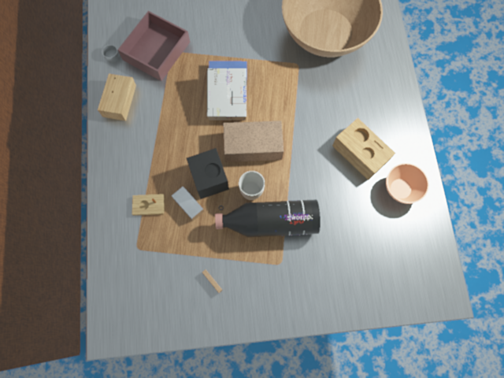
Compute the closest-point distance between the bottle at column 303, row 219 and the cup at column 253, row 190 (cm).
0.8

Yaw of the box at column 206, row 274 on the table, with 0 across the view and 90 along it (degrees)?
49

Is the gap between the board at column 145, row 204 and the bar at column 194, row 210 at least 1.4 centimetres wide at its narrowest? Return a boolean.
true

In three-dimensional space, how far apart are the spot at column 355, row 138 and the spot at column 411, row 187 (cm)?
15.9

